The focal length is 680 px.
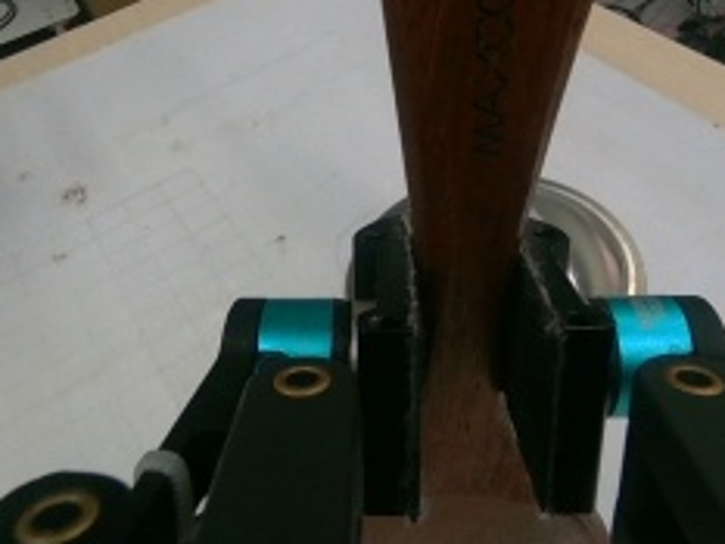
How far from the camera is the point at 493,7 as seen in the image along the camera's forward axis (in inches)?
2.44

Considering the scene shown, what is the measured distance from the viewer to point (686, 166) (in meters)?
0.37

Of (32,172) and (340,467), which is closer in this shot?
(340,467)

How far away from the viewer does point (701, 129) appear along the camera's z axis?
38.4 centimetres

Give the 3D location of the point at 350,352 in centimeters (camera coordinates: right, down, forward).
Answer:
(-0.1, 1.0, 8.1)

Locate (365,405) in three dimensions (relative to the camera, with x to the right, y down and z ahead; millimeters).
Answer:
(0, 15, 77)

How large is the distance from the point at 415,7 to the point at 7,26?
2222 millimetres

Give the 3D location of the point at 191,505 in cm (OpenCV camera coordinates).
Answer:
(-1.7, 2.3, 6.7)

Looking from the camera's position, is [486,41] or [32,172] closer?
[486,41]

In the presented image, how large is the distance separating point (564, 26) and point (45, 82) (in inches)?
22.72

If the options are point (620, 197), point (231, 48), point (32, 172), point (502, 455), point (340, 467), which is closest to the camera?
point (340, 467)

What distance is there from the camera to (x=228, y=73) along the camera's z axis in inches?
20.15

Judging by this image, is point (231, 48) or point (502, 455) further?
point (231, 48)

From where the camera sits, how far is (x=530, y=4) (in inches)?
2.43

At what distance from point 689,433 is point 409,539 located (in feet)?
0.18

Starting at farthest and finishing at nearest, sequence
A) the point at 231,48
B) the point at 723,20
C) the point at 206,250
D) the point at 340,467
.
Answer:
the point at 723,20
the point at 231,48
the point at 206,250
the point at 340,467

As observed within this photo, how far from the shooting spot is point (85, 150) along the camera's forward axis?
0.48 meters

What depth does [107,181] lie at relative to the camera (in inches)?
17.66

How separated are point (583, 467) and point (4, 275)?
0.41 metres

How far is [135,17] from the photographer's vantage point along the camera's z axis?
0.63 meters

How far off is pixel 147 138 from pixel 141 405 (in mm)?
220

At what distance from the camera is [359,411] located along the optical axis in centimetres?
6.4

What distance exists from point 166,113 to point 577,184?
0.29 m
